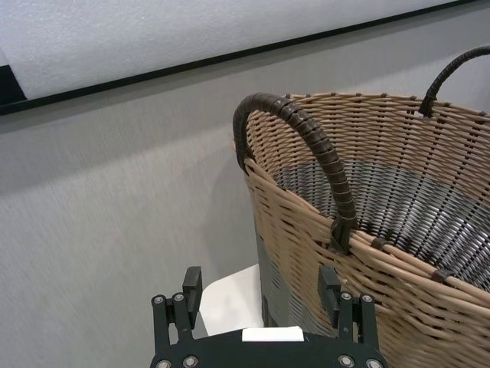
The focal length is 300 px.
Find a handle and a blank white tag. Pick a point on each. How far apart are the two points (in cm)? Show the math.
Handle: pixel (279, 106), depth ≈ 18.9 cm
Blank white tag: pixel (279, 333), depth ≈ 11.0 cm
Difference across the image ≈ 10.5 cm
Depth difference = 18.9 − 11.0 = 7.9 cm
Straight-line distance = √(difference across the image² + depth difference²) = √(10.5² + 7.9²) = 13.1 cm
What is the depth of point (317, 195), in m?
0.566
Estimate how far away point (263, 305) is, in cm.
45.1
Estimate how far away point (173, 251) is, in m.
0.641
